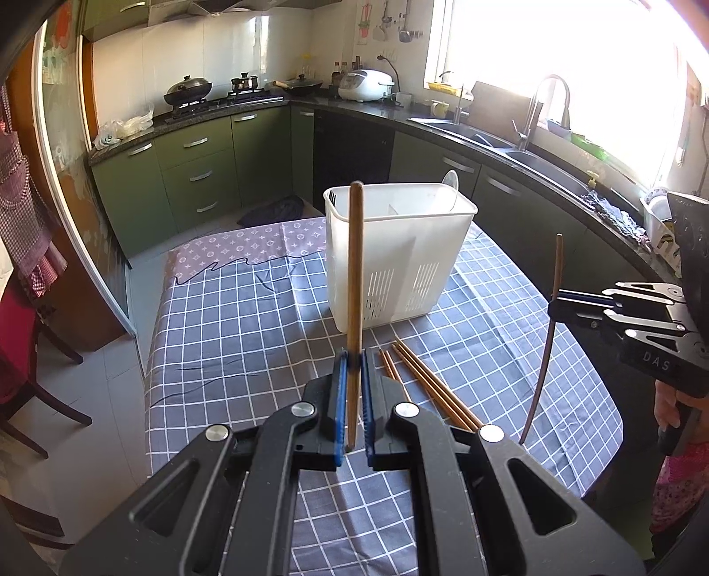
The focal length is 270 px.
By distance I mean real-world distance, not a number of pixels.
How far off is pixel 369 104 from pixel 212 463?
5.348 ft

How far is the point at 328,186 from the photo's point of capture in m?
1.532

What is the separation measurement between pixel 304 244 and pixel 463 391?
1.057 feet

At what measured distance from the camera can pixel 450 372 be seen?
29.4 cm

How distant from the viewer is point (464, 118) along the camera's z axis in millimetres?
1116

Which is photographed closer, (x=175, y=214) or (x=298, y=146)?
(x=175, y=214)

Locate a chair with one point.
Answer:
(27, 355)

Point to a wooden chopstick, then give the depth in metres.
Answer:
(355,275), 0.111 metres

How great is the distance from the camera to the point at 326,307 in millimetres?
352

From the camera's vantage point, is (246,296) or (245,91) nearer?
(246,296)

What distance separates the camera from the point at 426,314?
0.354 metres

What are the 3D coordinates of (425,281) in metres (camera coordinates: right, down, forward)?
(0.081, -0.010, 0.296)

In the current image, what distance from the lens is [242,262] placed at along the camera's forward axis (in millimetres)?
402

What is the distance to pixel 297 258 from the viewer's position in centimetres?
41.5

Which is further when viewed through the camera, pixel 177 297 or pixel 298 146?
pixel 298 146

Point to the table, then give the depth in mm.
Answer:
(231, 319), 325 mm

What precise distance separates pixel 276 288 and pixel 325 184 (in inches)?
52.91

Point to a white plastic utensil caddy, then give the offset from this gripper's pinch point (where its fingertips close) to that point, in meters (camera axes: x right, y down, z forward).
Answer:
(399,253), offset (0.044, -0.069, 0.119)

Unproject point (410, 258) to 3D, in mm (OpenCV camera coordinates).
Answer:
(57, -31, 260)

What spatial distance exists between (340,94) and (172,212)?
125.1cm

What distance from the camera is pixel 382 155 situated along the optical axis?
1094 millimetres
